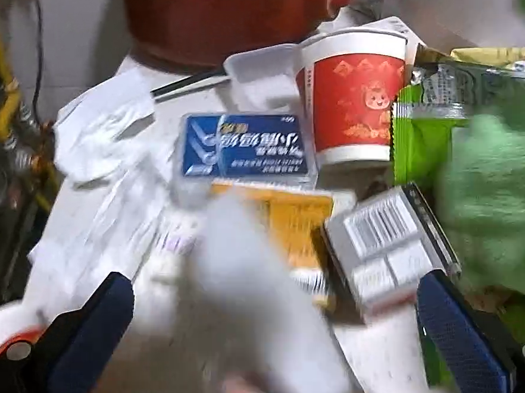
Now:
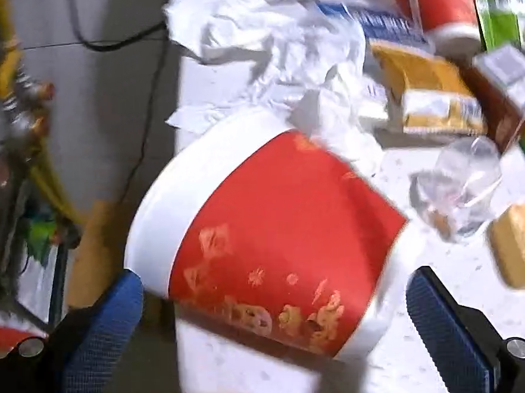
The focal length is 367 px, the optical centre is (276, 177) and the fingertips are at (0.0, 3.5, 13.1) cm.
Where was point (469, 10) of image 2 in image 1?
[375, 122]
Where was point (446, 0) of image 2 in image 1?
[341, 110]
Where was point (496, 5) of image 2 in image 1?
[423, 108]
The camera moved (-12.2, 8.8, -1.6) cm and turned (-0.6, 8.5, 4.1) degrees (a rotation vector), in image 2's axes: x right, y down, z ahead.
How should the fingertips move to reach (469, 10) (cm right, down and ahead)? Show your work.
In image 1: (375, 122)
Lens distortion: too large to triangulate
Depth ≈ 23.2 cm
Right of the camera ≈ 14.9 cm
Down from the camera ≈ -12.9 cm
Offset = (right, down, depth) - fingertips = (14.9, -12.9, 23.2) - (0.0, 3.5, 13.1) = (14.9, -16.4, 10.1) cm
Between the fingers? no
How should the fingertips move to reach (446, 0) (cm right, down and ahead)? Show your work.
In image 1: (341, 110)
Lens distortion: too large to triangulate
Depth ≈ 23.2 cm
Right of the camera ≈ 12.8 cm
Down from the camera ≈ -13.4 cm
Offset = (right, down, depth) - fingertips = (12.8, -13.4, 23.2) - (0.0, 3.5, 13.1) = (12.8, -16.9, 10.1) cm
Between the fingers? no
